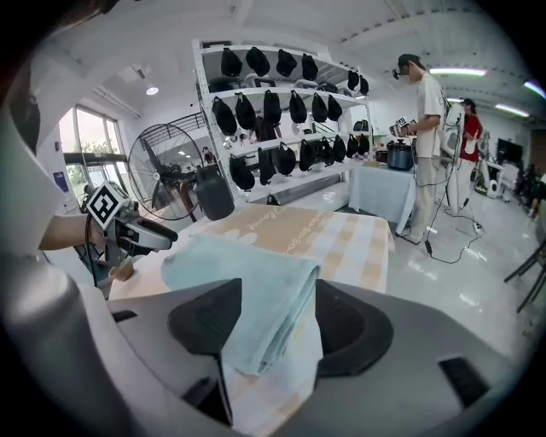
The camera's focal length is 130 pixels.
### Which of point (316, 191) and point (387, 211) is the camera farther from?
point (316, 191)

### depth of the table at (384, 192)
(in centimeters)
101.6 cm

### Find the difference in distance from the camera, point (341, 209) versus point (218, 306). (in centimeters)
155.5 cm

